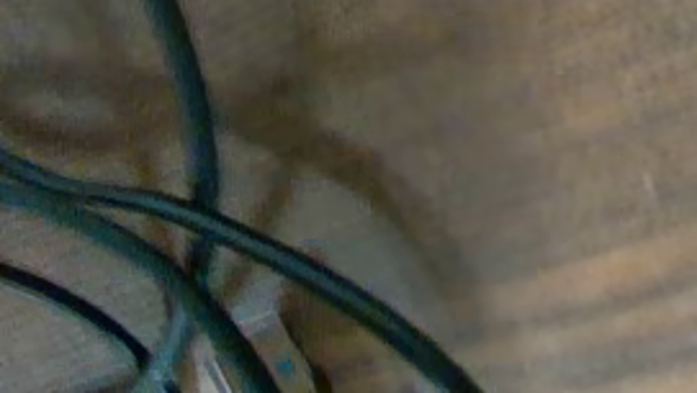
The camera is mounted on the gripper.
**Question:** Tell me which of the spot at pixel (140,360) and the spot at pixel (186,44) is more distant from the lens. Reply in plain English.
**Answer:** The spot at pixel (140,360).

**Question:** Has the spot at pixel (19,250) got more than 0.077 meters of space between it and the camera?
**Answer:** yes

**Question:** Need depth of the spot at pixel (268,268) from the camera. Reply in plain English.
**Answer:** I'd say 0.125 meters.

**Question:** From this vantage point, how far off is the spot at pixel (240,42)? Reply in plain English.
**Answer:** The camera is 0.123 meters from the spot at pixel (240,42).

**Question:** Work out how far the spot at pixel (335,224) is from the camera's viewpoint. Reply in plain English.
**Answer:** I'd estimate 0.125 meters.

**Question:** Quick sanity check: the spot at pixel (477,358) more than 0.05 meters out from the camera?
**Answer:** yes

